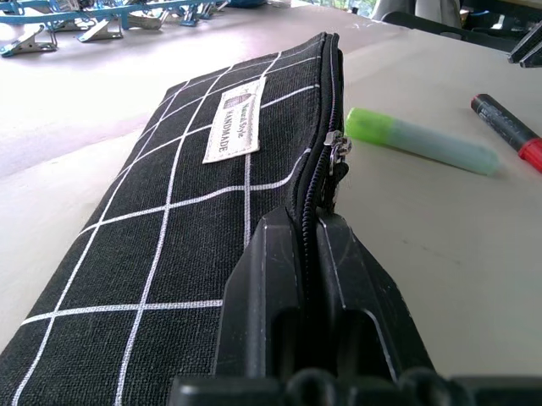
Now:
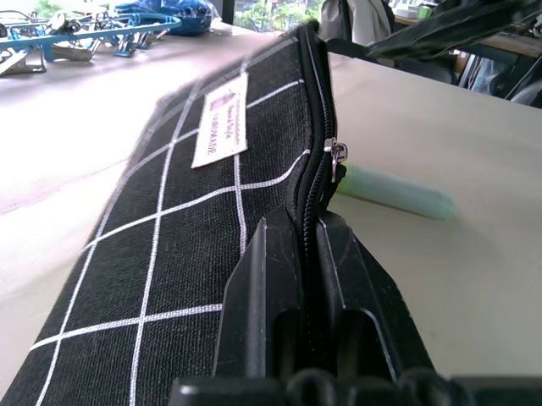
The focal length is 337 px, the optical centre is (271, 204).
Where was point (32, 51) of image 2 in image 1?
[113, 19]
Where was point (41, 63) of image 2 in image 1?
[119, 31]
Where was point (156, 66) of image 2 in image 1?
[216, 35]
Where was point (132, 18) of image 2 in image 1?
out of view
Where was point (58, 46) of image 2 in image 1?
[133, 16]
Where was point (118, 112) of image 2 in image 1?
[180, 74]
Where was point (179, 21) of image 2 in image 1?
out of view
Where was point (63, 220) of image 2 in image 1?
hidden
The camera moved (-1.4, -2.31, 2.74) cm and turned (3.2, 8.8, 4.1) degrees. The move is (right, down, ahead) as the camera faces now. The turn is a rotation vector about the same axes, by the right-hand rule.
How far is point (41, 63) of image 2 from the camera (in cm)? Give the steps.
Same point in image 1: (119, 31)
Lens distortion: small
Without the rotation = (119, 31) rotated by (-3.2, -8.8, -4.1) degrees = (44, 54)
Parallax in y = 54 - 63 = -9 px, too small to triangulate
Estimated depth: about 35.9 cm
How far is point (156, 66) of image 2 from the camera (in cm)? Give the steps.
Same point in image 1: (216, 35)
Lens distortion: small
Without the rotation = (216, 35) rotated by (-3.2, -8.8, -4.1) degrees = (152, 58)
Parallax in y = 58 - 66 = -8 px, too small to triangulate
Estimated depth: about 42.3 cm
